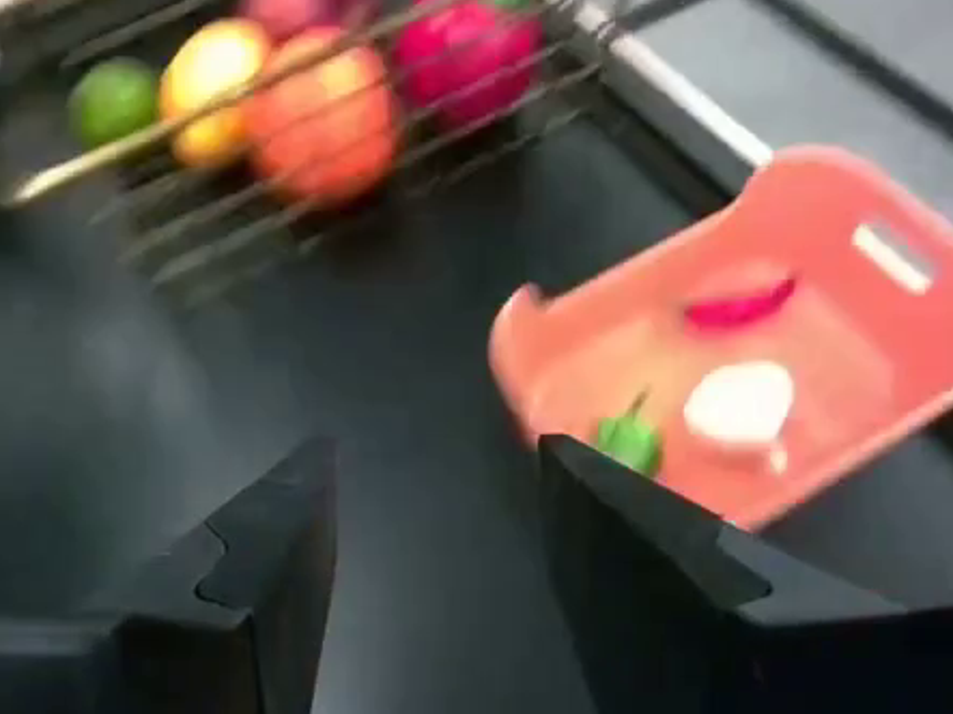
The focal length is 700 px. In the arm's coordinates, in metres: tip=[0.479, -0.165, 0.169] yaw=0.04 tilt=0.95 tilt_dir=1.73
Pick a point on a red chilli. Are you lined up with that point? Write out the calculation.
Red chilli: at (741, 304)
Spot straight below the gripper: (492, 658)
Error right in the image: about 0.112 m
Error up in the image: about 0.130 m
Image right, in the arm's axes = (cos(yaw), sin(yaw)) = (cos(0.04), sin(0.04)) = (0.999, 0.040)
Image up, in the arm's axes = (-sin(yaw), cos(yaw)) = (-0.040, 0.999)
Move = error right * image right + error up * image up = 0.112 * (0.999, 0.040) + 0.130 * (-0.040, 0.999) = (0.107, 0.134) m
New position = tip + move = (0.479, -0.165) + (0.107, 0.134) = (0.586, -0.031) m
Length of the move = sqrt(0.107^2 + 0.134^2) = 0.171 m
Lined up (within 0.02 m)? 0.171 >= 0.02, so no
